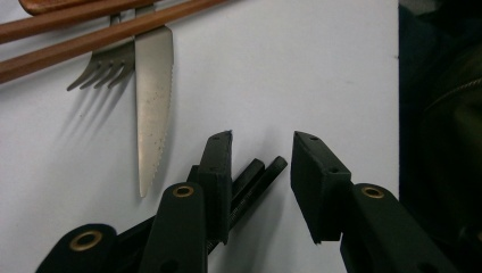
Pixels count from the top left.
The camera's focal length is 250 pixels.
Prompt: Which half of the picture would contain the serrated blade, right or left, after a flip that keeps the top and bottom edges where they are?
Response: Right

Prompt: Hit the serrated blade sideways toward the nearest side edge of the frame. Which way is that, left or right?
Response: Left

